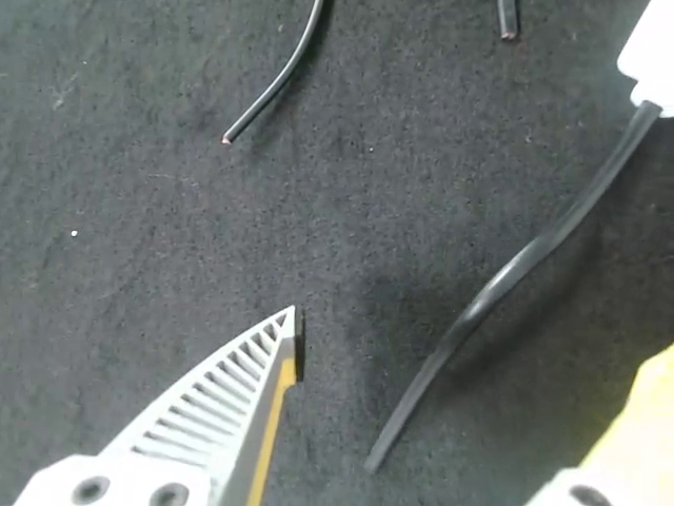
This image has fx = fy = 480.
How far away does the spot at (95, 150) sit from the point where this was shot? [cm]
17.6
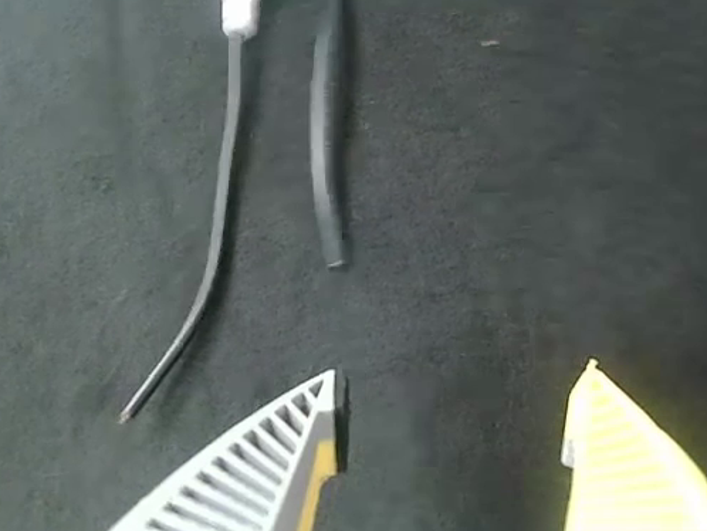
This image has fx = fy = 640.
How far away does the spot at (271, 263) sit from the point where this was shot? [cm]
19.2
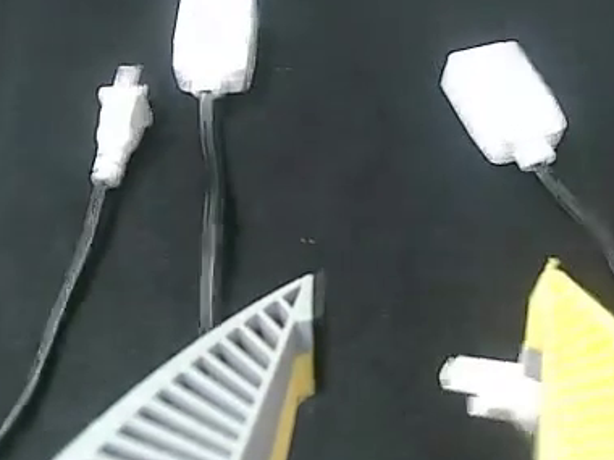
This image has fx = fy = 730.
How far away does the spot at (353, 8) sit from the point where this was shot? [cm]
34.1
